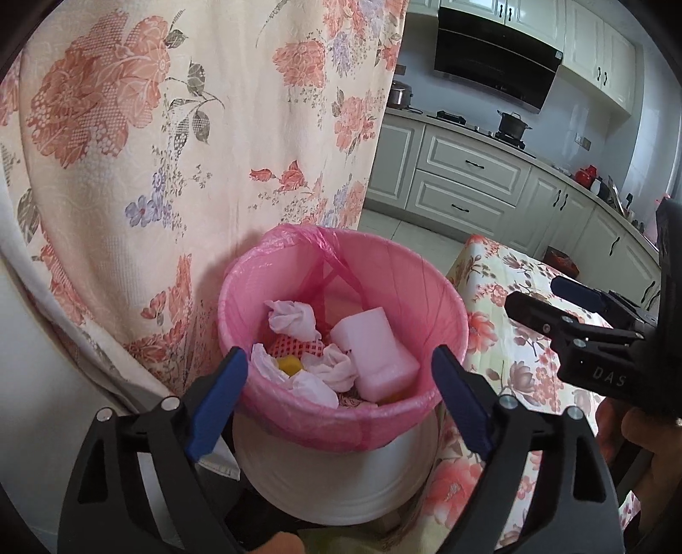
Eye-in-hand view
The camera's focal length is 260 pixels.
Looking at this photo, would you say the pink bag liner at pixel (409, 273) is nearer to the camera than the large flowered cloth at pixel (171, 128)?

no

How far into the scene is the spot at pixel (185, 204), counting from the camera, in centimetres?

19.5 centimetres or so.

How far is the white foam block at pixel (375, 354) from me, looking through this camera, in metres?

Depth: 0.286 metres.

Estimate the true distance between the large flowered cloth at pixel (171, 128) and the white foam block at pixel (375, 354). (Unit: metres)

It's about 0.294 metres.

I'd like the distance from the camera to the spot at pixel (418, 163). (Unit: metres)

Close to 1.556 metres.

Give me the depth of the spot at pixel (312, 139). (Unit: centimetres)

I'd estimate 31.0 centimetres.

